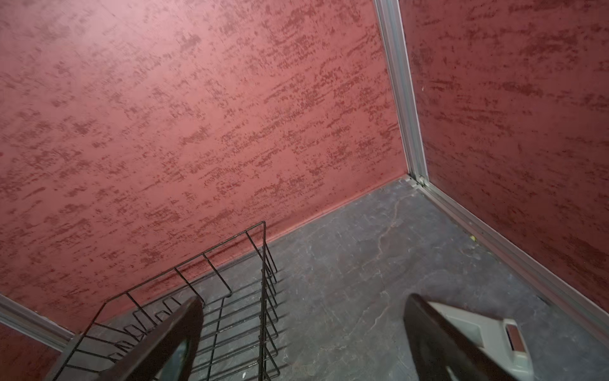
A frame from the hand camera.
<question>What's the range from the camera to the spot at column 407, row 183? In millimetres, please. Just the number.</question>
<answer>534</answer>
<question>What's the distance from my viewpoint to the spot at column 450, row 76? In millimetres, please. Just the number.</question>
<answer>355</answer>
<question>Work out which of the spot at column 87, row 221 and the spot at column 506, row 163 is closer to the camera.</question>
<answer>spot at column 506, row 163</answer>
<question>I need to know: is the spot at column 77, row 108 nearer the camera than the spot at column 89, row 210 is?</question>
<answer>Yes</answer>
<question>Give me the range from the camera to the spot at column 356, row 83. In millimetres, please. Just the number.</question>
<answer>478</answer>
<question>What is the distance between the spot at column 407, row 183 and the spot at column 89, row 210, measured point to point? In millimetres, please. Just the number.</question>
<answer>784</answer>
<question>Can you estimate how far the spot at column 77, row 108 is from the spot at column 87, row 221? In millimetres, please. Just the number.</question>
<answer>270</answer>
